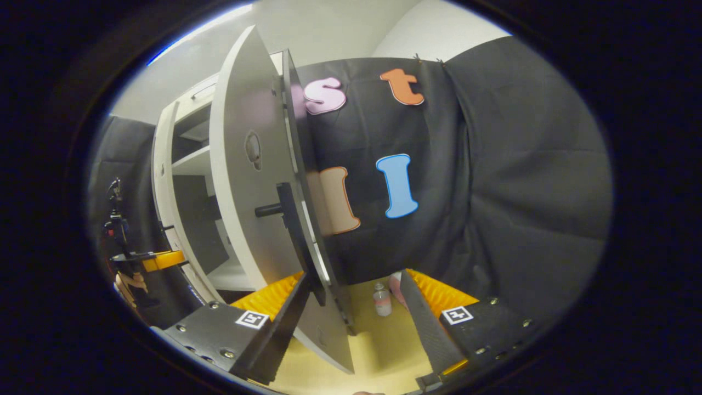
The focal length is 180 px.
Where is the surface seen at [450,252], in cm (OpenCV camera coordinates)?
(54.5, 31.6, 83.1)

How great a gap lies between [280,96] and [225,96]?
0.280 meters

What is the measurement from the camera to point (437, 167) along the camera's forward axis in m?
0.707

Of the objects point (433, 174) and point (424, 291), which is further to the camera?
point (433, 174)

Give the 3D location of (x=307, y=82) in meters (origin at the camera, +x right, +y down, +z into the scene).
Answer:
(-0.223, -0.680, 0.664)

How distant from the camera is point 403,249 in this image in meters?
0.795

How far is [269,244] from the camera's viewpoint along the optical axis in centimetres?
13.9

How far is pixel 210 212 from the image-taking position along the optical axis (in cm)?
54.4

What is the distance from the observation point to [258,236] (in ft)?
0.406

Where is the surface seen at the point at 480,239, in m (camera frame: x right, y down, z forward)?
(0.645, 0.214, 0.693)

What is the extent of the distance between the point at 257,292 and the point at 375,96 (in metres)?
0.861

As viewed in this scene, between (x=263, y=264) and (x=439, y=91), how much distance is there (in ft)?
3.160

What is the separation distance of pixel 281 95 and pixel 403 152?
0.556m

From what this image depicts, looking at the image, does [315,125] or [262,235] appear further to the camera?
[315,125]

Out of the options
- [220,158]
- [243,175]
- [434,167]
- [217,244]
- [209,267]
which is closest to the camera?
[220,158]

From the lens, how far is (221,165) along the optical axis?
3.75 inches

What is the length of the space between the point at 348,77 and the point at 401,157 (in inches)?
21.10

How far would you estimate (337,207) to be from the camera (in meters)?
0.726

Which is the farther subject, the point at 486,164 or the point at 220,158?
the point at 486,164

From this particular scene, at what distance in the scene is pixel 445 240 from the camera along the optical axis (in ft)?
2.632

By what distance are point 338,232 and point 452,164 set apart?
2.012 ft

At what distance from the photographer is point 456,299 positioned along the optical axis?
8.2cm

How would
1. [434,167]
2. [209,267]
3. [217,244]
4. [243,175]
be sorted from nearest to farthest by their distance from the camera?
1. [243,175]
2. [209,267]
3. [217,244]
4. [434,167]
